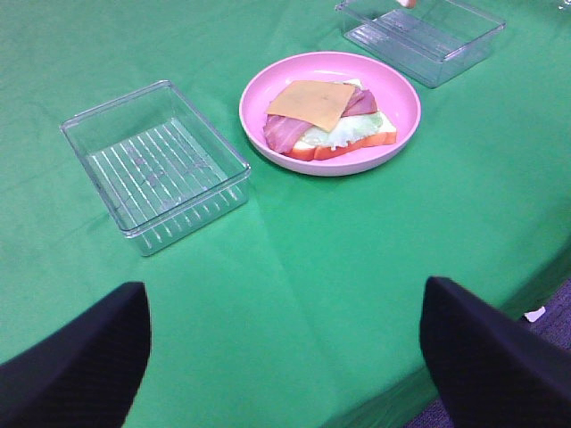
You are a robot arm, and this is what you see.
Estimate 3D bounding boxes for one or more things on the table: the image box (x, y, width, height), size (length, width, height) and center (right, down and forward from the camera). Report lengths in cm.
clear plastic basket: [61, 80, 189, 176]; [18.7, 13.3, 4.9]; [-13.6, -5.6, 46.8] cm

